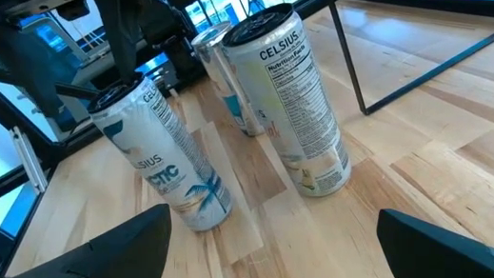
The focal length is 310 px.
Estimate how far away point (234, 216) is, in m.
0.32
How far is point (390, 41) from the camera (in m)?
0.43
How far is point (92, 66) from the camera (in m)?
1.06
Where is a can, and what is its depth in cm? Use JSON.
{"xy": [133, 115], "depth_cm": 22.8}
